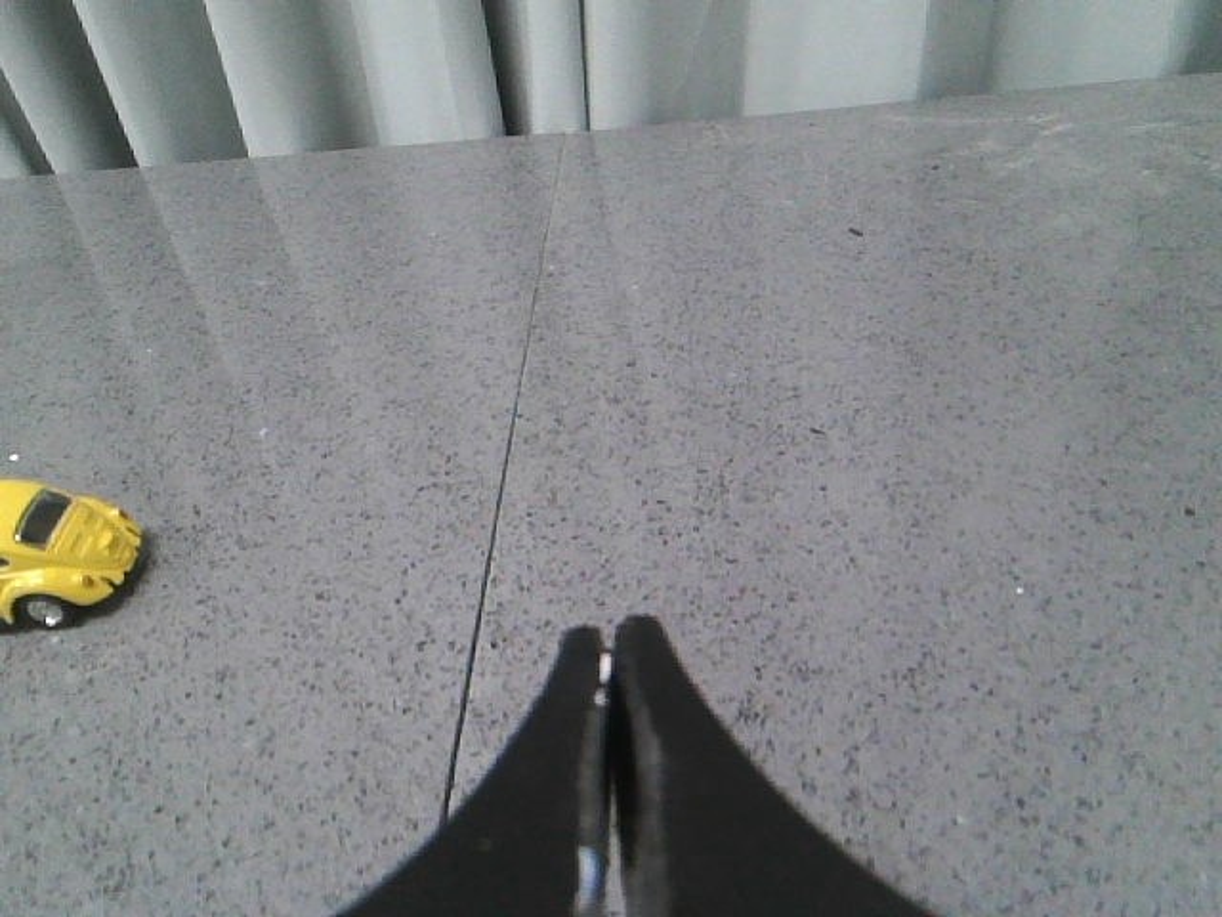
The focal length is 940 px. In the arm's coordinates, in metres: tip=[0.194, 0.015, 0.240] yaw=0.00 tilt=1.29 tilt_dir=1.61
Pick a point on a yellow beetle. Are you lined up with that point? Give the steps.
Yellow beetle: pixel (69, 545)
Where the gripper would land, going straight down: below the image
Error right in the image ≈ -0.201 m
Error up in the image ≈ 0.161 m
Image right, in the arm's axes = (cos(yaw), sin(yaw)) = (cos(0.00), sin(0.00)) = (1.000, 0.000)
Image up, in the arm's axes = (-sin(yaw), cos(yaw)) = (0.000, 1.000)
Move = error right × image right + error up × image up = -0.201 × (1.000, 0.000) + 0.161 × (0.000, 1.000) = (-0.201, 0.161) m
New position = tip + move = (0.194, 0.015) + (-0.201, 0.161) = (-0.007, 0.176) m
Distance to move = √((-0.201)² + 0.161²) = 0.258 m
Lined up (within 0.02 m)? 0.258 ≥ 0.02, so no
